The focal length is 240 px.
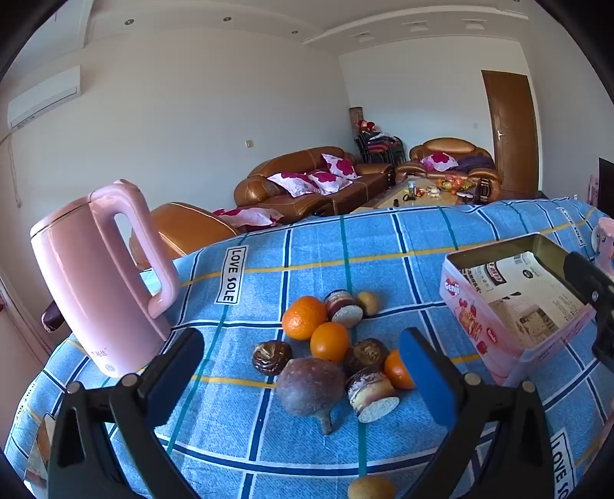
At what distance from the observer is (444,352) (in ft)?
0.56

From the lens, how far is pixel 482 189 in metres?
2.19

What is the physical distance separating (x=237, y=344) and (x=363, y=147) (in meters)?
4.02

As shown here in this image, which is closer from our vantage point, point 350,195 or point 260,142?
point 350,195

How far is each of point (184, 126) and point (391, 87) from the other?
11.466 feet

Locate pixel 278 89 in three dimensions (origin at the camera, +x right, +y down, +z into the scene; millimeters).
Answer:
(-293, -2316, 2511)

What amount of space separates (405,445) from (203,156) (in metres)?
2.51

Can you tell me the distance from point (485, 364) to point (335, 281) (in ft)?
0.64

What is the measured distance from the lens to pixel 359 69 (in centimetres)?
318.1

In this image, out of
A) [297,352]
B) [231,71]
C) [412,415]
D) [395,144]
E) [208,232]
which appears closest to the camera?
[412,415]

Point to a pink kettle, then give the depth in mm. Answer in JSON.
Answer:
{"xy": [99, 276], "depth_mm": 187}

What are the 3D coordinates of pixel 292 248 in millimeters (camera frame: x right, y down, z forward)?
(-11, -19, 324)

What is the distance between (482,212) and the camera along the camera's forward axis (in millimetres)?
286

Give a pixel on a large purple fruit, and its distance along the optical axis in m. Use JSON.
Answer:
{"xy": [309, 386], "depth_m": 0.139}

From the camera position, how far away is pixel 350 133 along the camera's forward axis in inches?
148.45

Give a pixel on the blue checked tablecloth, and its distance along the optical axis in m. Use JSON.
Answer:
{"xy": [314, 253], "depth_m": 0.313}

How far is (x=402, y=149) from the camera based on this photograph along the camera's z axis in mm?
3494

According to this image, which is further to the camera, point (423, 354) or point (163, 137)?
point (163, 137)

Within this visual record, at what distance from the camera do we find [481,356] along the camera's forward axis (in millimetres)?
151

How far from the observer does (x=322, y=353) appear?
7.45 inches
